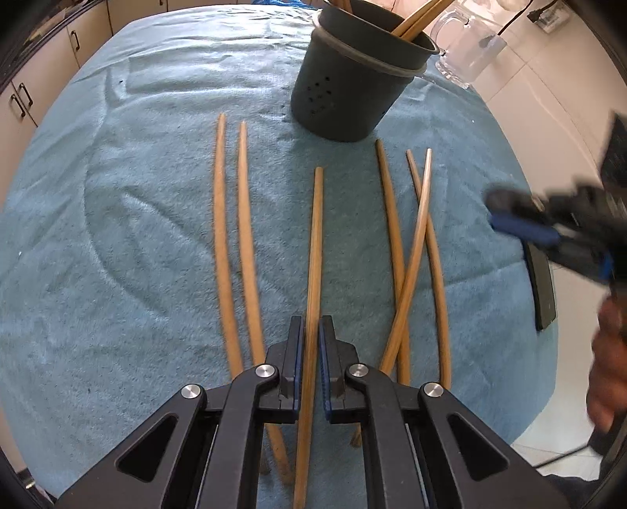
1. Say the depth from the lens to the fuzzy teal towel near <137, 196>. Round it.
12 centimeters
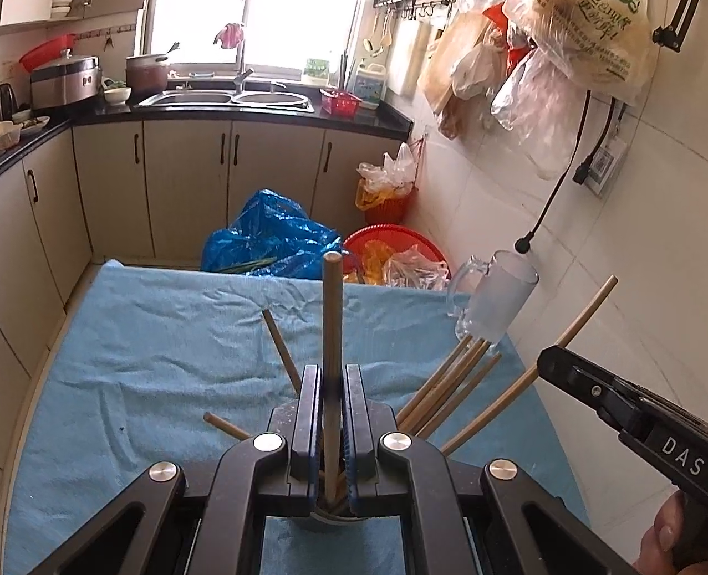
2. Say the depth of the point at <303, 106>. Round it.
129 centimeters
